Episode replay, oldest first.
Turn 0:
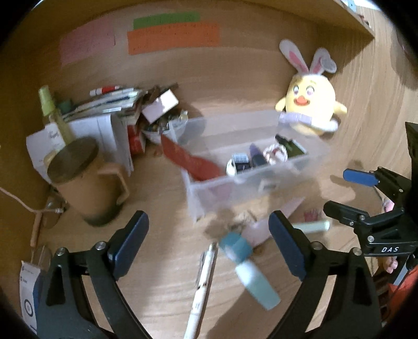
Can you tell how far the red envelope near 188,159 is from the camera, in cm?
20 centimeters
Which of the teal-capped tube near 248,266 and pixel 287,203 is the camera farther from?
pixel 287,203
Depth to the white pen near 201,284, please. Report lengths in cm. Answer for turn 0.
15 centimeters
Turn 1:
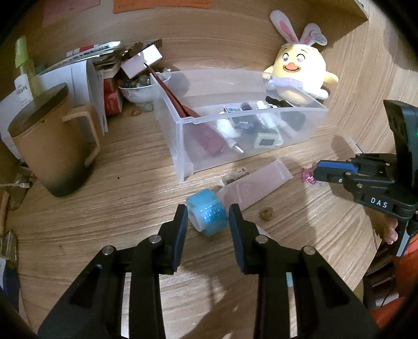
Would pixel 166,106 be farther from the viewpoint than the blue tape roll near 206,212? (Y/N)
Y
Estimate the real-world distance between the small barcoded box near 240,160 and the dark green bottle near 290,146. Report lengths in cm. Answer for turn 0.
12 centimeters
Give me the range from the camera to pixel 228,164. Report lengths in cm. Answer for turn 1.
20 centimeters
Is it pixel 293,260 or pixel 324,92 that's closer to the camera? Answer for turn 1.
pixel 293,260
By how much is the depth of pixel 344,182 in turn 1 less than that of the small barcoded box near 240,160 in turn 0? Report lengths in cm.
12 centimeters
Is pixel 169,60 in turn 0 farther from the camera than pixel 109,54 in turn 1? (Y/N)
Y
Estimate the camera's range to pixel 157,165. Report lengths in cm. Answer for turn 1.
19 centimeters
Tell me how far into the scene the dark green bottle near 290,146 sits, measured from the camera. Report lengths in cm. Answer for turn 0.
29 centimeters
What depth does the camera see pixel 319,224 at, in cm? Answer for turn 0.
19 centimeters
